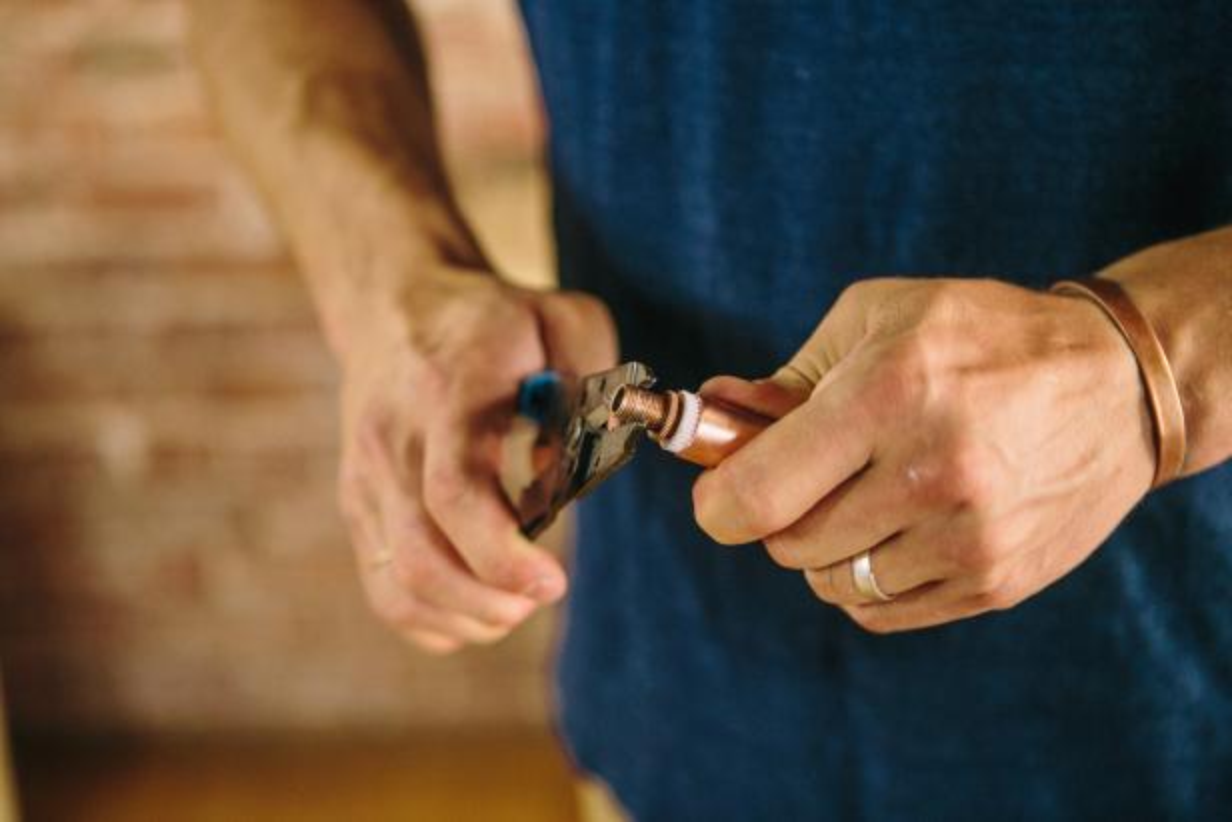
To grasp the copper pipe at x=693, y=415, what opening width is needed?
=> Approximately 14 mm.
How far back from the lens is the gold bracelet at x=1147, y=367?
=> Approximately 386 mm.
